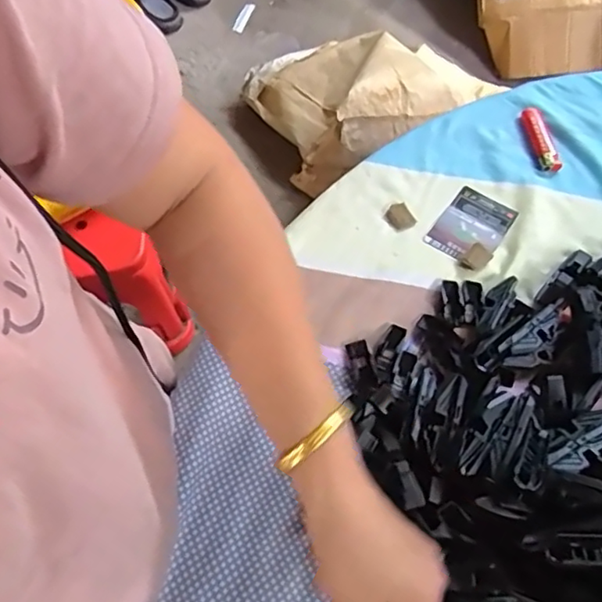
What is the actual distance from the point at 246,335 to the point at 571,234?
1.241 feet

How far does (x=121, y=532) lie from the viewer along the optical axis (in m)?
0.298

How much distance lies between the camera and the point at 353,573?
12.38 inches

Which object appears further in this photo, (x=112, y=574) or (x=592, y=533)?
(x=592, y=533)

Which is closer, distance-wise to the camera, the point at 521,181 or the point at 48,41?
the point at 48,41

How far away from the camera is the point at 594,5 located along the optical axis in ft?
5.930

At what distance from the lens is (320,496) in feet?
1.052

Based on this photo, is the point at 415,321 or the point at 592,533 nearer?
the point at 592,533

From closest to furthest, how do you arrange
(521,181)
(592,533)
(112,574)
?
(112,574) < (592,533) < (521,181)

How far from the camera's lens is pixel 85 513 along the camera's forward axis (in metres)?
0.259

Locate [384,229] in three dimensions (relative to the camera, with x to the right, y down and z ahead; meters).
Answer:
(0.081, -0.069, 0.565)

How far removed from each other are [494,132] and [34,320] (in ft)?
1.809

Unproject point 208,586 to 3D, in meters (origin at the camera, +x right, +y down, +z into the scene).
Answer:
(-0.064, 0.199, 0.420)

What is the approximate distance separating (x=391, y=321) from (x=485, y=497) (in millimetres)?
162

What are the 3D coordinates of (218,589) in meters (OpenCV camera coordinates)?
(-0.057, 0.201, 0.419)

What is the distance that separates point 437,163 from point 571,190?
5.49 inches

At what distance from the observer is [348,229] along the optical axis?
0.569 m

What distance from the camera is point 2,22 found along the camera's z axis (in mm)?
202

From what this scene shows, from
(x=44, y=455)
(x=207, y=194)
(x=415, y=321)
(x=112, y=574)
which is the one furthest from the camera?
(x=415, y=321)

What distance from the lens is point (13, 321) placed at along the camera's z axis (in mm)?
201

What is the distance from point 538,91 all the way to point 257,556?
22.58 inches

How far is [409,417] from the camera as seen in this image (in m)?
0.459

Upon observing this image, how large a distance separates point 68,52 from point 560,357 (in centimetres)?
43.7
